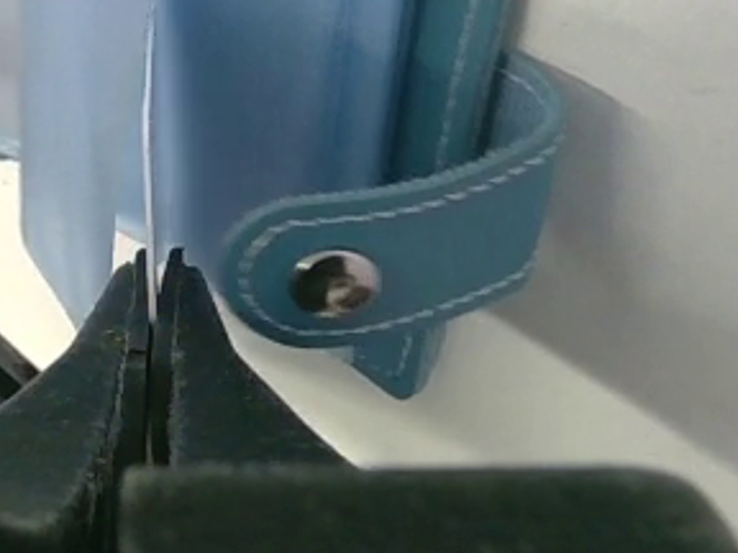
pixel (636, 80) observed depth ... 5 in
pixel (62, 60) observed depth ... 6 in
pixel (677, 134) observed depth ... 5 in
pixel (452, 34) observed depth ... 5 in
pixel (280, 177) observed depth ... 6 in
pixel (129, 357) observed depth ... 4 in
